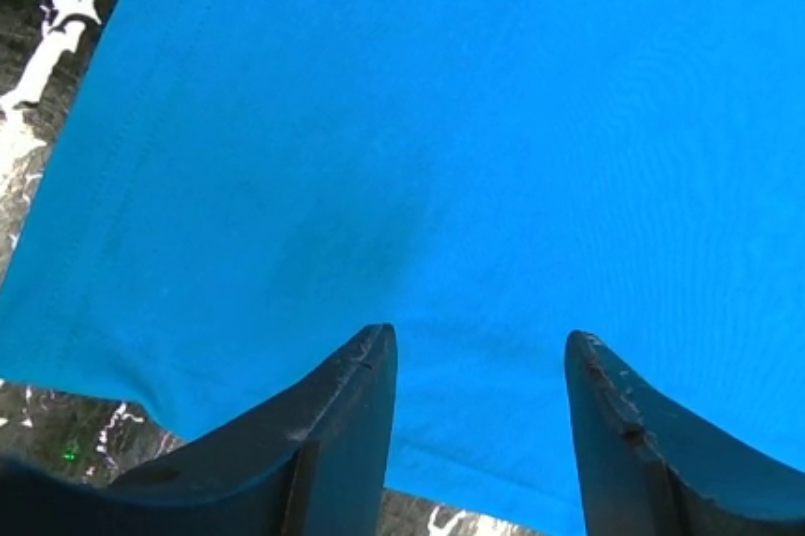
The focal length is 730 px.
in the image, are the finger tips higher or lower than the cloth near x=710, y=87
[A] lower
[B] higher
A
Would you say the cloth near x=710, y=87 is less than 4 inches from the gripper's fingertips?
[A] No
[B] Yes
A
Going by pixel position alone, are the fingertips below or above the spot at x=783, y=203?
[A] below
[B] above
A
